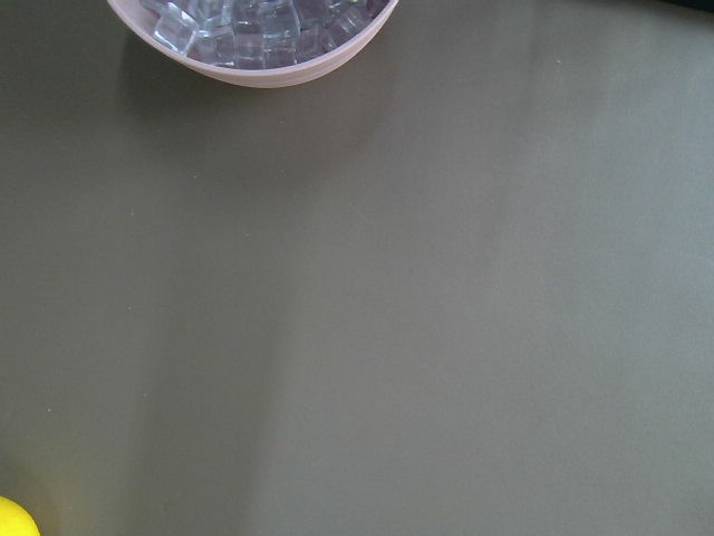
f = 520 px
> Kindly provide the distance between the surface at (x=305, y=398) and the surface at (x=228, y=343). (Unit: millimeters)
71 mm
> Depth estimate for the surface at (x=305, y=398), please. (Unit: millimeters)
386 mm
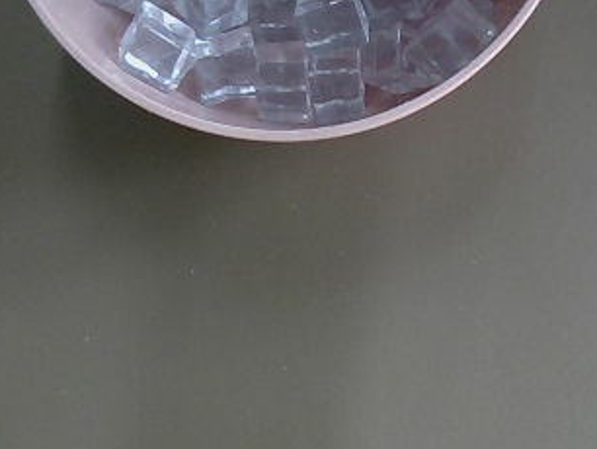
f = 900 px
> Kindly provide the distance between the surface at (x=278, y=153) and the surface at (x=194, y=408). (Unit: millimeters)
117 mm
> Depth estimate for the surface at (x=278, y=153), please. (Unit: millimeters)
401 mm
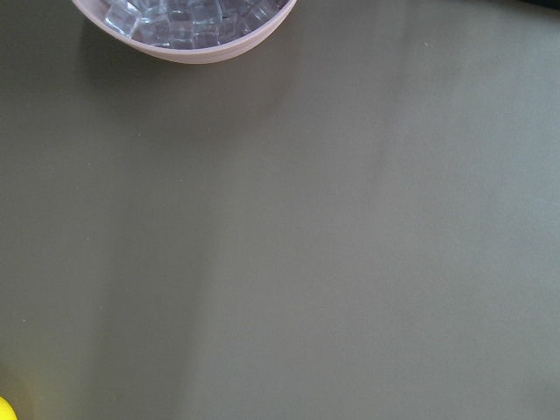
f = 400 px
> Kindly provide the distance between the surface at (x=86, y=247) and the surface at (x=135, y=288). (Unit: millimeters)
60 mm
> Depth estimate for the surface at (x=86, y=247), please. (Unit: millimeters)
380 mm
